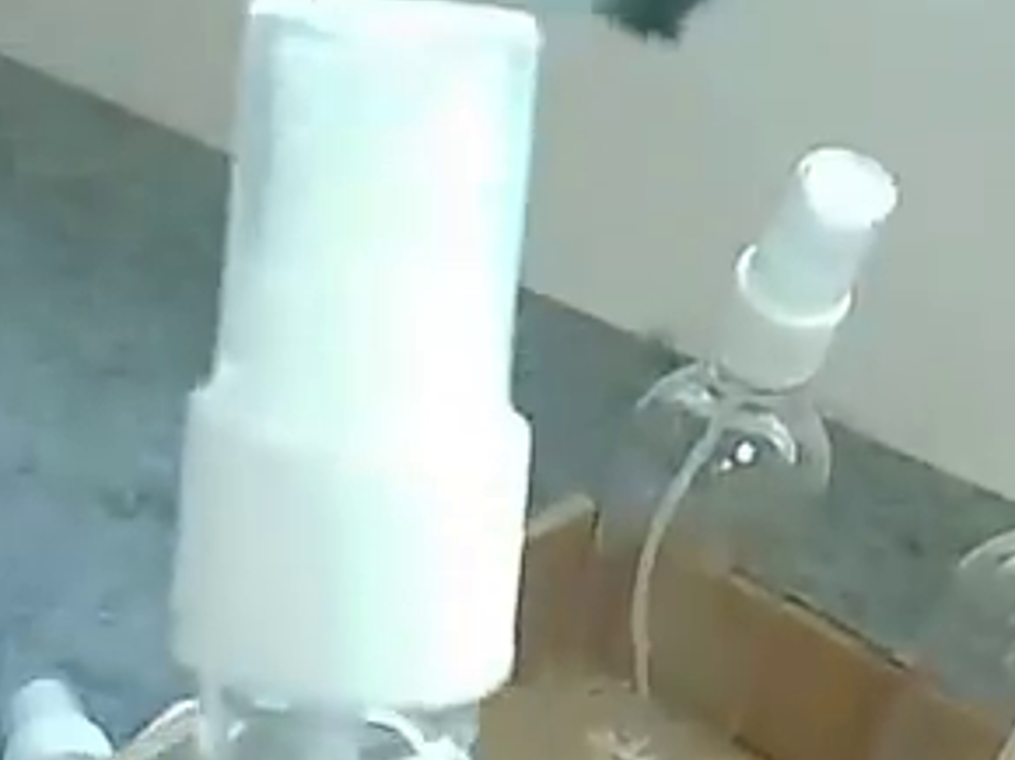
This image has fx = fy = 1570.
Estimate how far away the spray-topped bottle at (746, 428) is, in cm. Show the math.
Physical size ≈ 3.7 cm
Opposite edges: (647, 391), (827, 459)
Size in the image = sqrt((827 - 647)^2 + (459 - 391)^2) = 192 px
Depth = focal length * physical size / size in the image = 1570 * 3.7 / 192 = 30.3 cm
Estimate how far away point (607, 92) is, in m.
0.513
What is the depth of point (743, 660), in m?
0.344
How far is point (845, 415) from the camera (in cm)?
50.4
